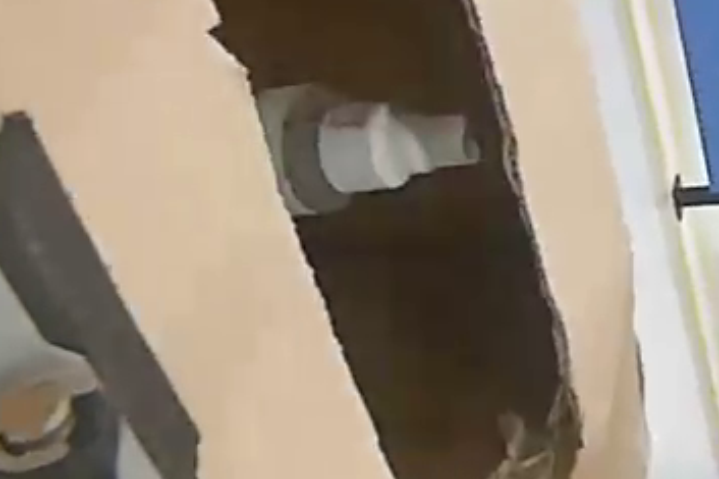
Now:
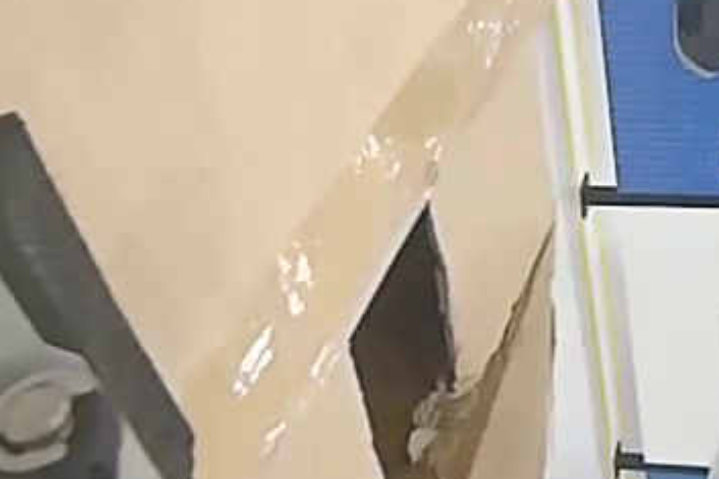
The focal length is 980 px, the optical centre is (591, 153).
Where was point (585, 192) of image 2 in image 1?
[678, 194]
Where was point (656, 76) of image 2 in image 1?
out of view
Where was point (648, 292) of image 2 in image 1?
out of view
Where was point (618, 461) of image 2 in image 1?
out of view
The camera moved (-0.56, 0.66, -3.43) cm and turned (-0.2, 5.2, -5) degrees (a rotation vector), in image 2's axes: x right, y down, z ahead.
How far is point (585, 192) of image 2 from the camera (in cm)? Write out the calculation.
Match in image 1: (678, 194)
Lens distortion: small
Corrected for the turn = (678, 194) rotated by (0.2, -5.2, 5) degrees = (585, 194)
Shift in y = 194 - 192 = 2 px, too small to triangulate
Depth by eye ≈ 385.6 cm
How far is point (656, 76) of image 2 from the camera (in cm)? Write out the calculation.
Match in image 1: out of view, so can't triangulate
Depth by eye ≈ 347.2 cm
